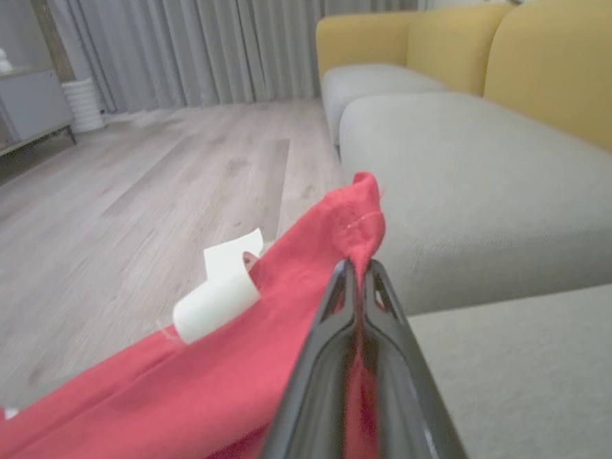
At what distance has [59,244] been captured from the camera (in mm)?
1301

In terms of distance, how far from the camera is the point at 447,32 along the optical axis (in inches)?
62.39

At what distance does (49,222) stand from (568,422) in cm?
174.9

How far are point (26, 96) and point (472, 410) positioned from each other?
265.6 centimetres

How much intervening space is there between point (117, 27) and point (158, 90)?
21.71 inches

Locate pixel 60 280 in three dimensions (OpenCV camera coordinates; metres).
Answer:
(-0.733, 0.154, 1.103)

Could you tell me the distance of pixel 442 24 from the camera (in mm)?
1656

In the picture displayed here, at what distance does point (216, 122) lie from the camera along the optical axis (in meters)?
2.731

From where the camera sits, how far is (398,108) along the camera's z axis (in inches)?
41.85

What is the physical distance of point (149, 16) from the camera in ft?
9.979

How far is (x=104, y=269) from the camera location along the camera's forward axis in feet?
3.692

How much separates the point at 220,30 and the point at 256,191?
2.257 m

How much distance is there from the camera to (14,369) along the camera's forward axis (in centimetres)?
82.1

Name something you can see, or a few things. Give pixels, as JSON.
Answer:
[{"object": "red garment", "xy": [191, 393]}]

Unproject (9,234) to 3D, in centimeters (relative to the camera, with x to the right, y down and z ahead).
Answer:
(-112.2, 2.1, 141.3)

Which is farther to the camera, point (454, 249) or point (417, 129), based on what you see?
point (417, 129)

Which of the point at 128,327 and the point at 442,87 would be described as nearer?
the point at 128,327

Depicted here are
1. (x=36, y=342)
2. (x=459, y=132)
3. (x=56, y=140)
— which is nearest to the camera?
(x=459, y=132)
